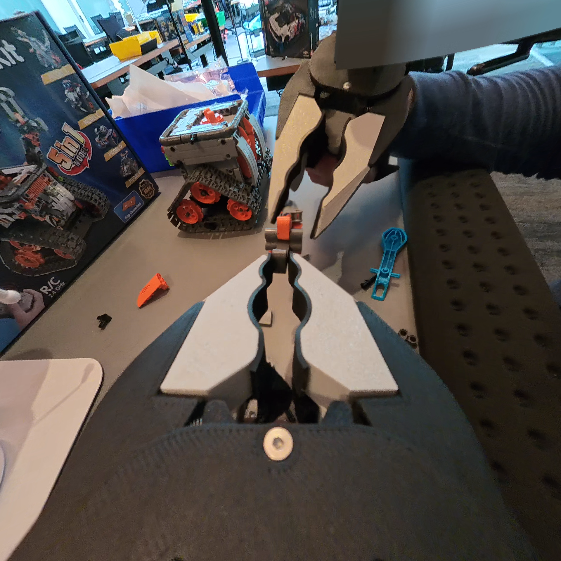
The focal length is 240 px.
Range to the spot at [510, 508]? 12.2 cm from the camera.
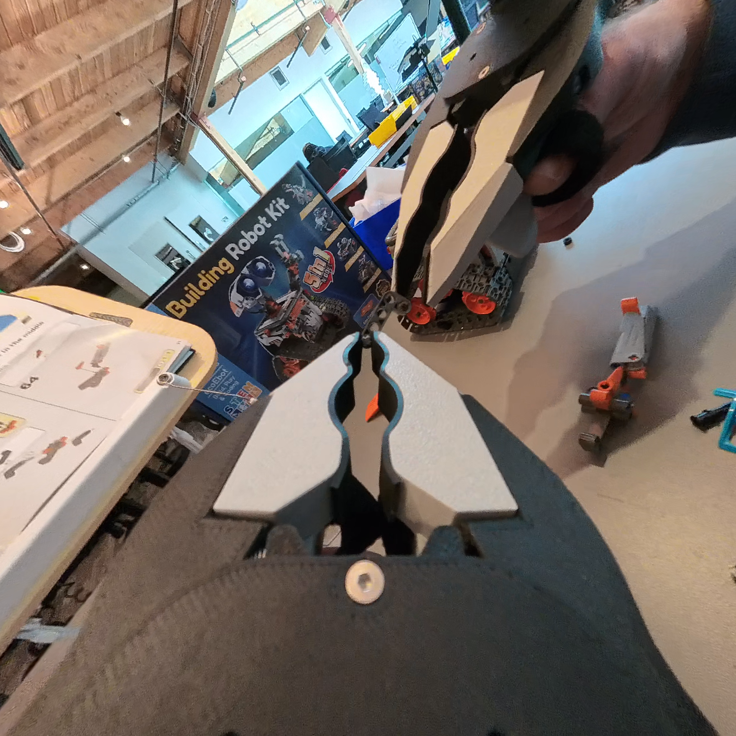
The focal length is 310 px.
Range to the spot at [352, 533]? 23.7 cm from the camera.
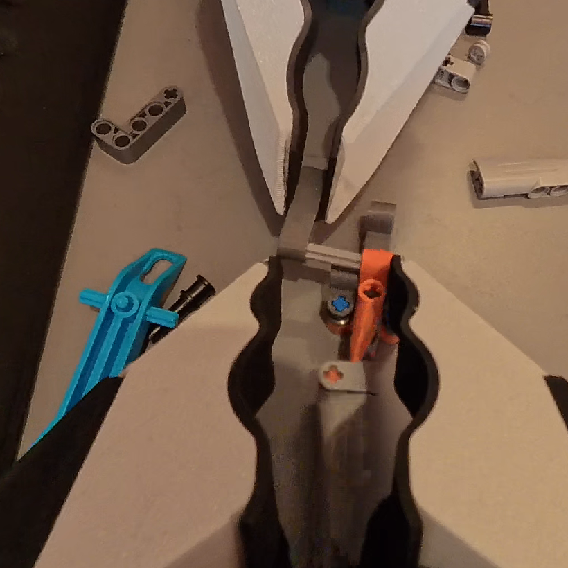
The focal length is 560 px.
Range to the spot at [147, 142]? 19.6 cm from the camera.
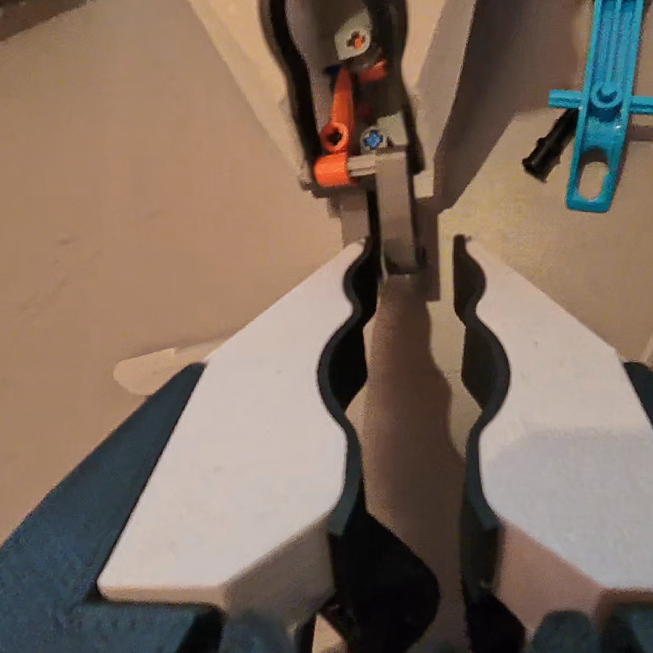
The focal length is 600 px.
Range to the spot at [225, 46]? 13.4 cm from the camera.
